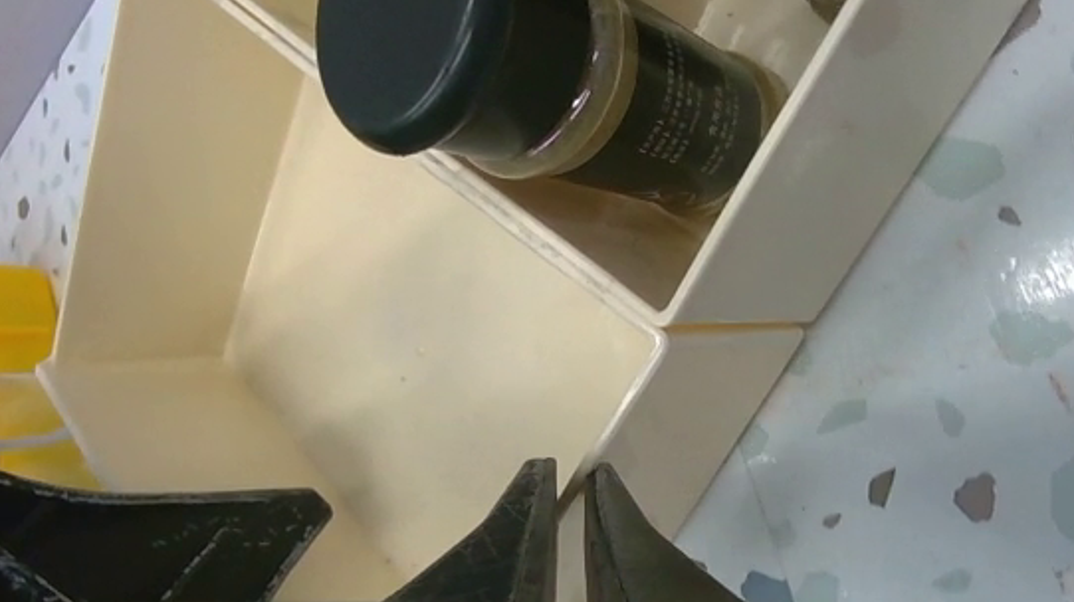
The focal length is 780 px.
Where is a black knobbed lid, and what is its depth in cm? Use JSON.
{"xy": [450, 14], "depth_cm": 10.6}
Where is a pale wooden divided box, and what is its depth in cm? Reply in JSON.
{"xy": [300, 307], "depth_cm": 31.5}
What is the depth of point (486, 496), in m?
0.261
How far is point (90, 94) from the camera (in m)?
0.423
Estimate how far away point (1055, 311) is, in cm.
16.1
